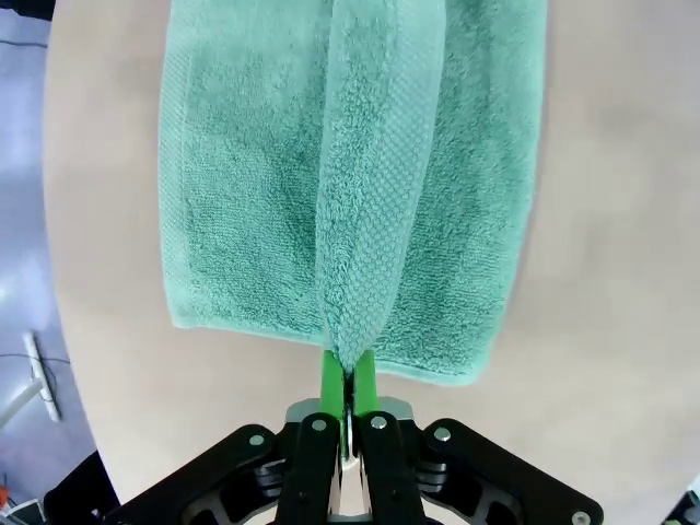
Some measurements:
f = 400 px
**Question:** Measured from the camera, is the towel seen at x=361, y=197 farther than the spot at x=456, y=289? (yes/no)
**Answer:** no

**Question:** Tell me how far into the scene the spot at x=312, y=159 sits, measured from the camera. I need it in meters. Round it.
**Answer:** About 0.18 meters from the camera.

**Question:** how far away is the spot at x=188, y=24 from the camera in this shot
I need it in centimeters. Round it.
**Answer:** That's 16 centimeters.

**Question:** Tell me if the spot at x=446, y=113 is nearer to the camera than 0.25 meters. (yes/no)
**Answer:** yes

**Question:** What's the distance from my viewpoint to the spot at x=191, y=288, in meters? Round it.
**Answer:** It's 0.21 meters away.

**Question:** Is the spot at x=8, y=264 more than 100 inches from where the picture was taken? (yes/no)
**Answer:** no

